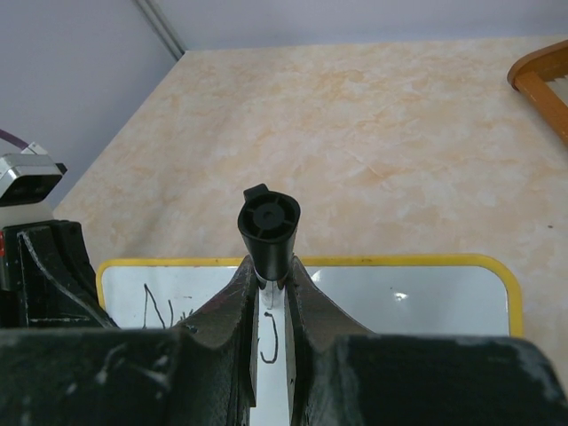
What's the distance from my viewpoint to point (117, 131) (millimeters)? Answer: 767
Find the distance between the black marker seen at (268, 220) and the camera. Give it in millimeters. Answer: 77
In this picture, how far from the camera is point (461, 19) (millimeters)? Answer: 482
